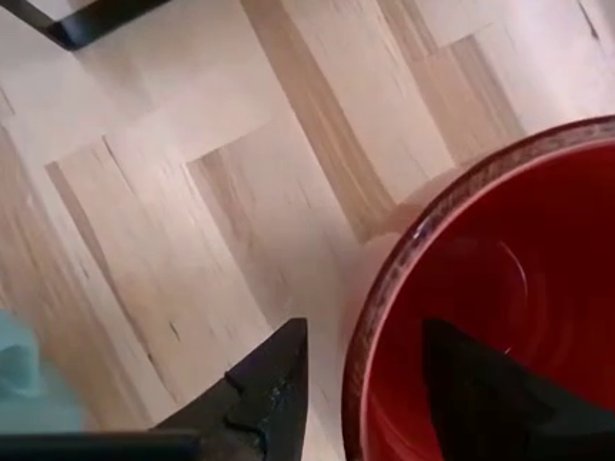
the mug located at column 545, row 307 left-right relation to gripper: Right
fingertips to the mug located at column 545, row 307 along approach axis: 4.3 cm
